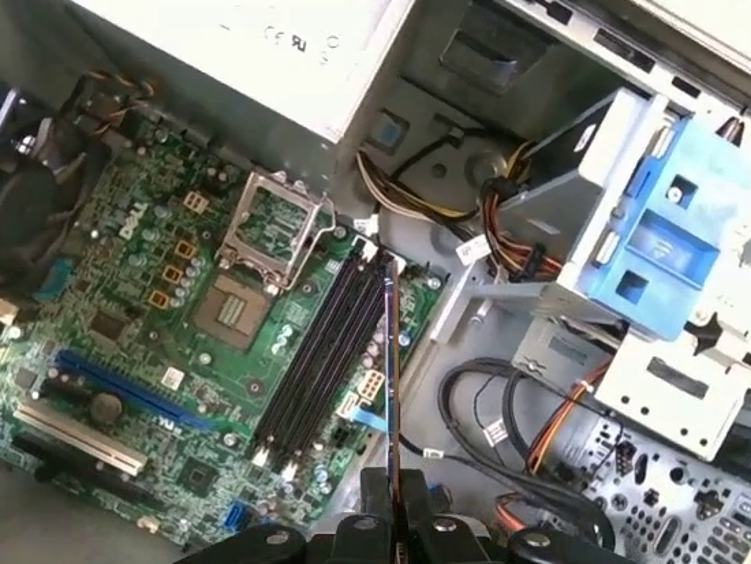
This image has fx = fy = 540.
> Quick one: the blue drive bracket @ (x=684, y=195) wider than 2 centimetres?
Yes.
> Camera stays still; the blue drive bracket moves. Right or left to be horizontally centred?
Left.
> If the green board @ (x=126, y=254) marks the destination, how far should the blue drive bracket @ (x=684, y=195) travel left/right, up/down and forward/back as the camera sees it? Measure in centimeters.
28.5 centimetres to the left; 0.8 centimetres down; 13.3 centimetres forward.
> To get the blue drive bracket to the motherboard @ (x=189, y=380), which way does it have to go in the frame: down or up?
Down.
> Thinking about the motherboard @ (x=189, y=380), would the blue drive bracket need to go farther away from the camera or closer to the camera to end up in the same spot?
Farther.
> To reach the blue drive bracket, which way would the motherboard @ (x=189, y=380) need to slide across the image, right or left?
Right.
